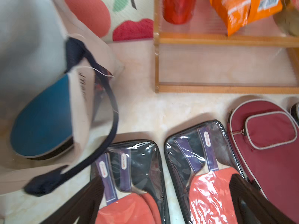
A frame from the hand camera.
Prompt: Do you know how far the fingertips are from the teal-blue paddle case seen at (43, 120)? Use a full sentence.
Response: The distance separating the teal-blue paddle case seen at (43, 120) from the fingertips is 34.8 centimetres.

